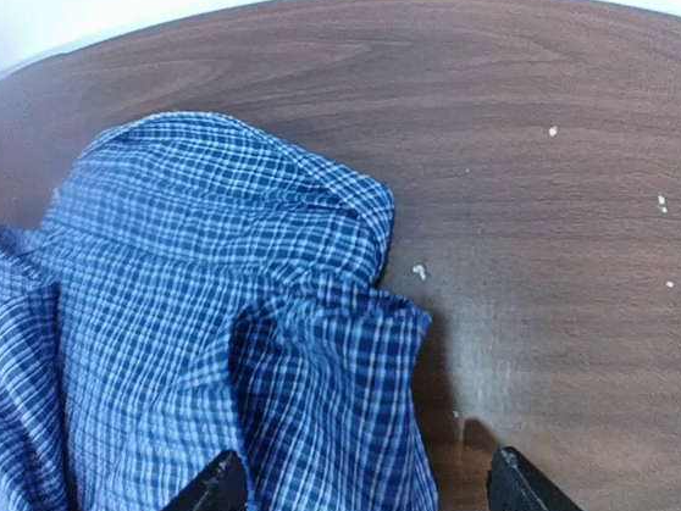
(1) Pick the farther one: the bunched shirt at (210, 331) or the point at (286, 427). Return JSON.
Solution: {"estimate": "bunched shirt at (210, 331)"}
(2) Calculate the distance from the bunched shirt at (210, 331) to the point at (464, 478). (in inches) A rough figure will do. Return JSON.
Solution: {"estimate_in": 4}
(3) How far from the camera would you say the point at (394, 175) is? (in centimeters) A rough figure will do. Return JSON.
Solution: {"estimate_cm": 16}
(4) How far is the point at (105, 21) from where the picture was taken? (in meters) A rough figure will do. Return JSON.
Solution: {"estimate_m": 0.24}
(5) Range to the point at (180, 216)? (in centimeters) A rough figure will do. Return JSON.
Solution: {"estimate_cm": 17}
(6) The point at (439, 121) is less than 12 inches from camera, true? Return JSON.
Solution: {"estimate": true}
